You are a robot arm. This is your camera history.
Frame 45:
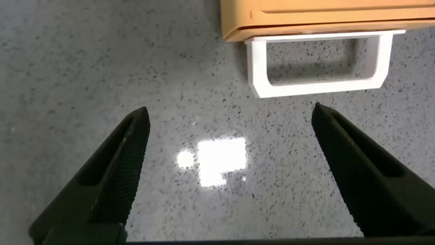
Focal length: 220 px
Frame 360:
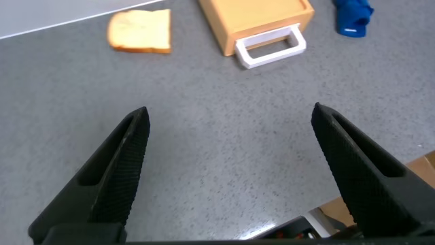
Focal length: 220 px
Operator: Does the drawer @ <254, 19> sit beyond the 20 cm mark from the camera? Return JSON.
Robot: {"value": true}
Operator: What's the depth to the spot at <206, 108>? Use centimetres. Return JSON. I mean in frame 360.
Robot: {"value_cm": 44.8}
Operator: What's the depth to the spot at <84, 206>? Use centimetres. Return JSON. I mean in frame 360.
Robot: {"value_cm": 6.5}
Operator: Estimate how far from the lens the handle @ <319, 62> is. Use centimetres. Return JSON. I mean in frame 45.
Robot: {"value_cm": 25.8}
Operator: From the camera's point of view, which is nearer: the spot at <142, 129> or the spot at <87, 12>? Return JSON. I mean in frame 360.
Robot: {"value": "spot at <142, 129>"}
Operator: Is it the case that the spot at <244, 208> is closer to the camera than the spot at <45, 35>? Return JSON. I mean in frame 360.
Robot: {"value": true}
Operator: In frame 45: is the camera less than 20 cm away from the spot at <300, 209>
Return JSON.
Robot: {"value": false}
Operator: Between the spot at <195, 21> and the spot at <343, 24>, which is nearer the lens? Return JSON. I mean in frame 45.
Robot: {"value": "spot at <343, 24>"}
